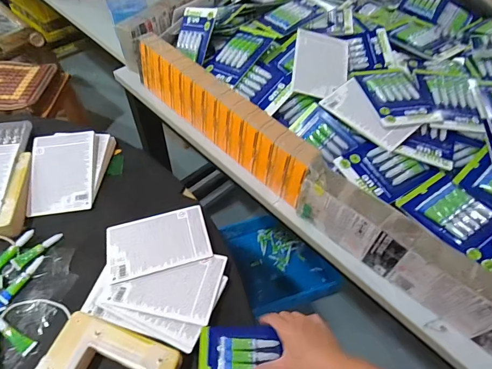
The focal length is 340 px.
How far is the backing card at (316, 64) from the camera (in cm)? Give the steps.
Endpoints: (319, 33), (319, 98)
Actual span ≈ 13.7 cm
Apparent span = 98 − 33 = 65 px
Depth = focal length × actual span / apparent span = 340 × 13.7 / 65 = 71.7 cm
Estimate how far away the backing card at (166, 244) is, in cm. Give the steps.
Endpoints: (105, 258), (207, 231)
Actual span ≈ 18.2 cm
Apparent span = √((207 − 105)² + (258 − 231)²) = 106 px
Depth = focal length × actual span / apparent span = 340 × 18.2 / 106 = 58.4 cm
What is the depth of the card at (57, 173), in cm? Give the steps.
Endpoints: (59, 132), (59, 213)
Actual span ≈ 15.6 cm
Apparent span = 213 − 132 = 81 px
Depth = focal length × actual span / apparent span = 340 × 15.6 / 81 = 65.5 cm
